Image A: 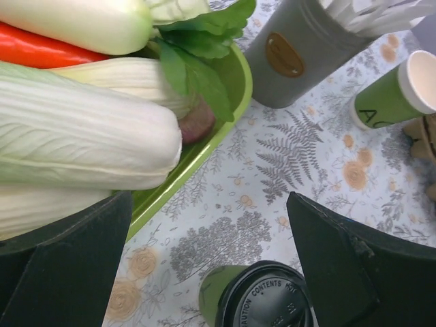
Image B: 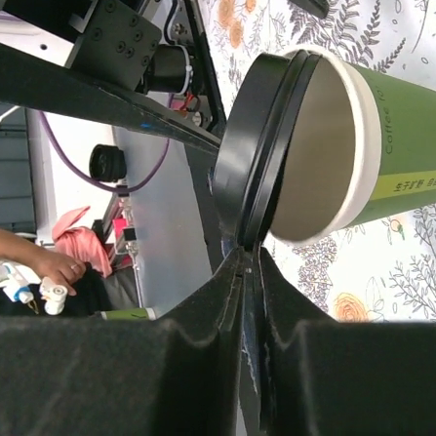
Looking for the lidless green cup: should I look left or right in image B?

Right.

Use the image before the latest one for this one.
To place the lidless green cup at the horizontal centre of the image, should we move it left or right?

Left.

